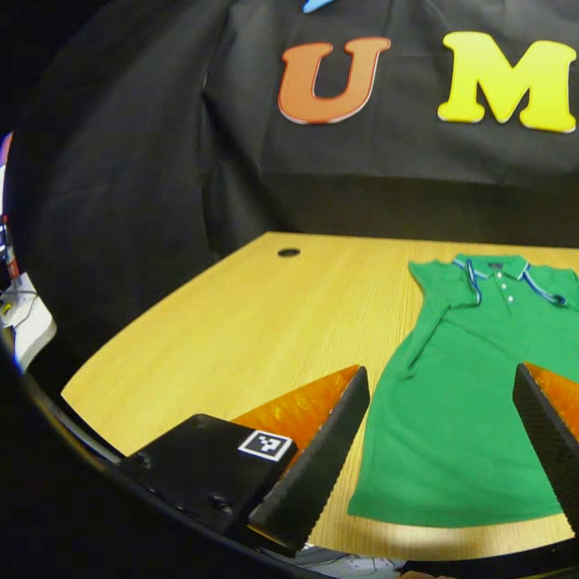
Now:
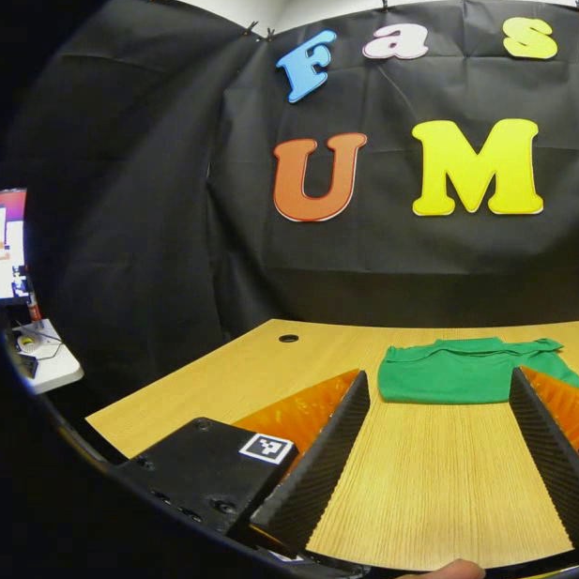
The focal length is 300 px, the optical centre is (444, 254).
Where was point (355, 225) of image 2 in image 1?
[370, 127]
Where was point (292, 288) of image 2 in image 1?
[292, 196]
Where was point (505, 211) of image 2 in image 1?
[536, 126]
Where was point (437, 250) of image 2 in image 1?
[462, 156]
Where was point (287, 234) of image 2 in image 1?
[291, 135]
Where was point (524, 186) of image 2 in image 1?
[558, 104]
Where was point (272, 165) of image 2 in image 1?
[279, 69]
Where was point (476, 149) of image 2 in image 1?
[511, 63]
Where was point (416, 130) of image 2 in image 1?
[447, 39]
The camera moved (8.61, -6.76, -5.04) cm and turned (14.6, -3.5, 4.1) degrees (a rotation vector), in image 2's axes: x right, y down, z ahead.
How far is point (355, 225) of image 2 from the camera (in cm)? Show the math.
Match in image 1: (370, 127)
Lens distortion: too large to triangulate
Depth by eye: about 77.4 cm
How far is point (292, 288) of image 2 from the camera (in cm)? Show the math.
Match in image 1: (292, 196)
Lens distortion: too large to triangulate
Depth by eye: about 78.1 cm
